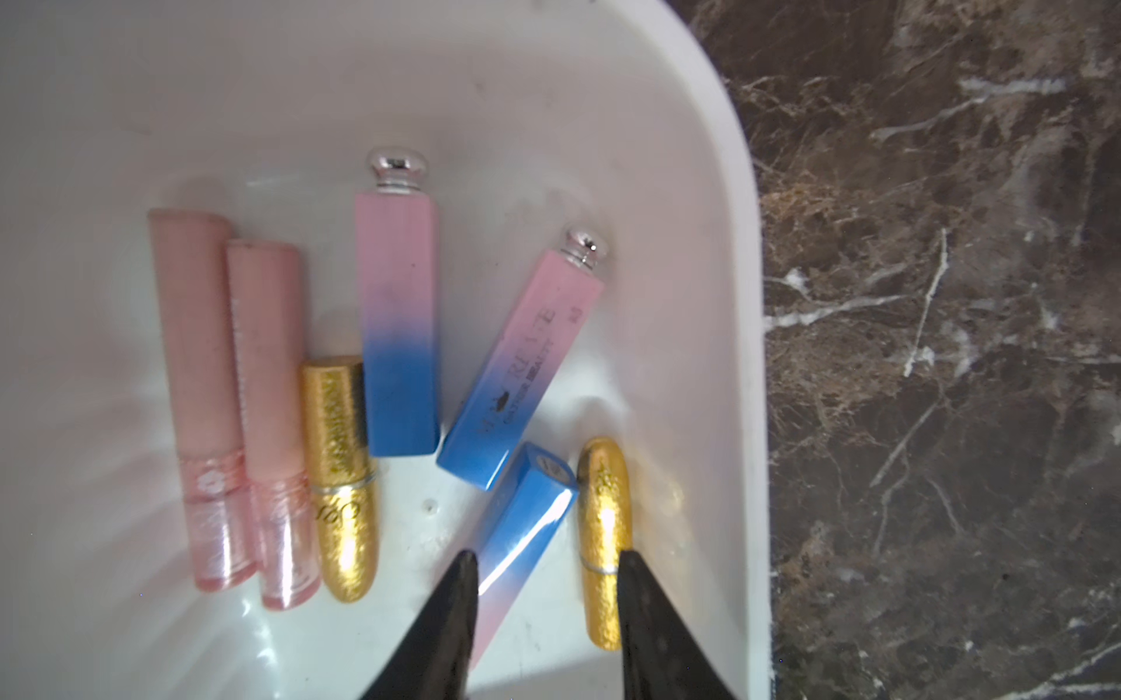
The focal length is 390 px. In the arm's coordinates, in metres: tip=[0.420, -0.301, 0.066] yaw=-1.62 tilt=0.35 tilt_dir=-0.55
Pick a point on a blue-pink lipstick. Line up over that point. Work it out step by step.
Blue-pink lipstick: at (528, 528)
Where the gripper would land: (533, 506)
Error right in the image: about -0.002 m
Error up in the image: about -0.007 m
Image right, in the arm's axes = (cos(yaw), sin(yaw)) = (cos(-1.62), sin(-1.62)) = (-0.049, -0.999)
Image up, in the arm's axes = (-sin(yaw), cos(yaw)) = (0.999, -0.049)
Move = error right * image right + error up * image up = -0.002 * (-0.049, -0.999) + (-0.007) * (0.999, -0.049) = (-0.007, 0.002) m
Target = tip + move = (0.420, -0.301) + (-0.007, 0.002) = (0.413, -0.299) m
Length of the move = sqrt((-0.007)^2 + 0.002^2) = 0.007 m
Lined up to begin with (within 0.02 m)? 0.007 < 0.02, so yes
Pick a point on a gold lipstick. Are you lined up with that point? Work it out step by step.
Gold lipstick: at (606, 545)
Where the gripper would land: (533, 506)
Error right in the image: about 0.025 m
Error up in the image: about -0.017 m
Image right, in the arm's axes = (cos(yaw), sin(yaw)) = (cos(-1.62), sin(-1.62)) = (-0.049, -0.999)
Image up, in the arm's axes = (-sin(yaw), cos(yaw)) = (0.999, -0.049)
Move = error right * image right + error up * image up = 0.025 * (-0.049, -0.999) + (-0.017) * (0.999, -0.049) = (-0.018, -0.024) m
Target = tip + move = (0.420, -0.301) + (-0.018, -0.024) = (0.402, -0.325) m
Length of the move = sqrt((-0.018)^2 + (-0.024)^2) = 0.030 m
Lined up (within 0.02 m)? 0.030 >= 0.02, so no
